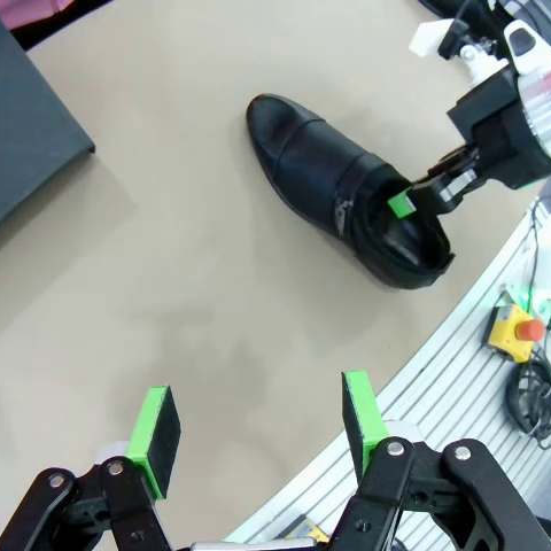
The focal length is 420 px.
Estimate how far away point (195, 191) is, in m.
0.438
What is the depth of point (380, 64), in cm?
51.2
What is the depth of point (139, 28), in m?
0.448
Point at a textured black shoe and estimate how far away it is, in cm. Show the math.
Location: (335, 184)
Endpoints: (316, 226), (373, 154)
Apparent size = sqrt((373 - 316)^2 + (226 - 154)^2) = 92 px
Real size ≈ 9.5 cm
Depth = focal length * real size / apparent size = 420 * 9.5 / 92 = 43.4 cm
